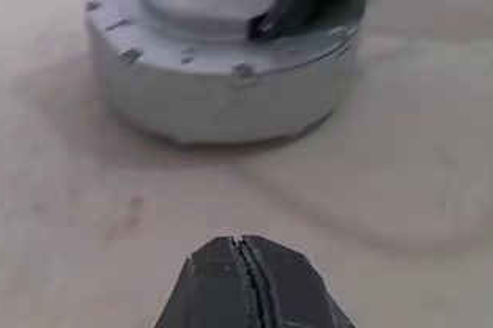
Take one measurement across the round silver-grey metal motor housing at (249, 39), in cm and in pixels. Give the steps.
Real span ≈ 8.4 cm
Edge pixels: (92, 48), (356, 34)
Span in pixels = √((356 − 92)² + (48 − 34)²) = 264 px
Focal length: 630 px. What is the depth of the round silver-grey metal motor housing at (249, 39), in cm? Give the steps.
Depth = focal length × real span ÷ span in pixels = 630 × 8.4 ÷ 264 = 20.0 cm
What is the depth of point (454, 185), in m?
0.184
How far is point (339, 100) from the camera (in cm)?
20.6
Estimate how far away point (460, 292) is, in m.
0.154
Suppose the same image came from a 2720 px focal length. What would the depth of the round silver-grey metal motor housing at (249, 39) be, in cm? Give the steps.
Depth = focal length × real span ÷ span in pixels = 2720 × 8.4 ÷ 264 = 86.5 cm
